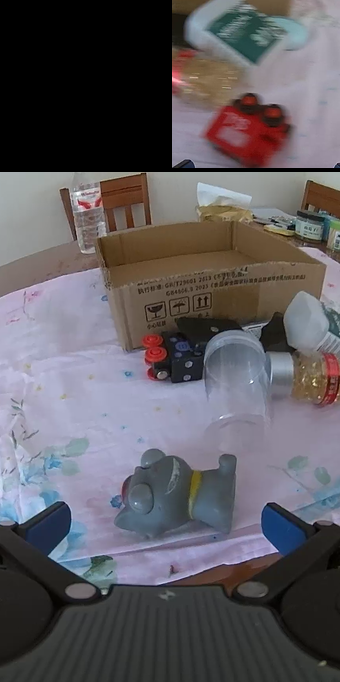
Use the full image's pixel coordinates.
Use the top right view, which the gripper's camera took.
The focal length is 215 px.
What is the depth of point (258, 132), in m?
0.147
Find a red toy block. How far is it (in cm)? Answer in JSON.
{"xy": [249, 135], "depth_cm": 14.6}
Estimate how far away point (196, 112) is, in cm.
18.7
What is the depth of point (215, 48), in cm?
17.1
